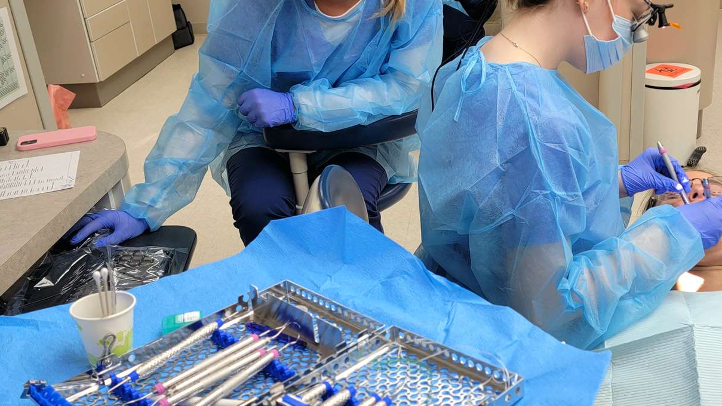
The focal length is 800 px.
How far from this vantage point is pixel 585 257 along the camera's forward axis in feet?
3.93

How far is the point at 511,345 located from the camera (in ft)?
3.17

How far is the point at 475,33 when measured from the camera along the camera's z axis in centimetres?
281

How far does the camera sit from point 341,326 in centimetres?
102

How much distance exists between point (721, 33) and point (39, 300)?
4.49 m

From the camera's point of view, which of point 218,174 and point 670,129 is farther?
point 670,129

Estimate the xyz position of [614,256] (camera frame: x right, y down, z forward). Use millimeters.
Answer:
(385, 81, 1185)

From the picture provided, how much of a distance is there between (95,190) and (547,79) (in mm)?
905

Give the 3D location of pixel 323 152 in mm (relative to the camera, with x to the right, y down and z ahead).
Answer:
(-87, -122, 1952)

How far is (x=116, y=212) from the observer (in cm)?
172

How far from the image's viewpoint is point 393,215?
305cm

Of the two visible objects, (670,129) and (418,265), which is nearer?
(418,265)

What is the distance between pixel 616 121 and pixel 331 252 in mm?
1922

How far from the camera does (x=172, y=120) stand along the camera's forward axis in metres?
1.88

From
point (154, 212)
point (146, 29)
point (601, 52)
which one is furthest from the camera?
point (146, 29)

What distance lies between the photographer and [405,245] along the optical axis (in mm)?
2747

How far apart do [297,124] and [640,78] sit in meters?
1.54

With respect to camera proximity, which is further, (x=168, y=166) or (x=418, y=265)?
(x=168, y=166)

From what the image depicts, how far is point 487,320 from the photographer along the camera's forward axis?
1.02 metres

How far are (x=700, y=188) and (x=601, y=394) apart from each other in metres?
0.57

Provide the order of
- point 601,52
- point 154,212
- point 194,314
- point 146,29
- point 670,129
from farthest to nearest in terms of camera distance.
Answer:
1. point 146,29
2. point 670,129
3. point 154,212
4. point 601,52
5. point 194,314

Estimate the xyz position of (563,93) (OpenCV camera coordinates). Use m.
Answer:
(0.33, -0.18, 1.29)

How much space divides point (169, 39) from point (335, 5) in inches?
150
